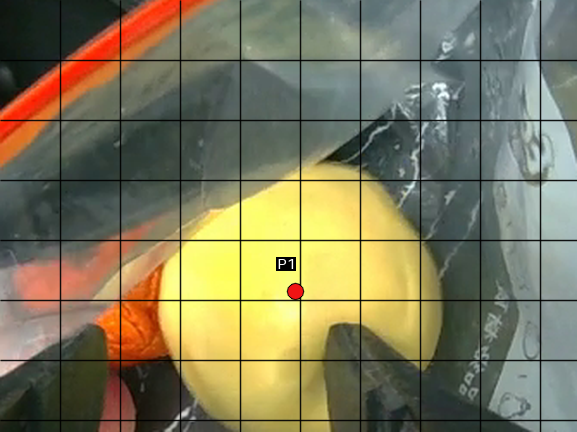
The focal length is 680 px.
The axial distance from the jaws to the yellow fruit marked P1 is 1 centimetre.
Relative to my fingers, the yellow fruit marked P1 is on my right.
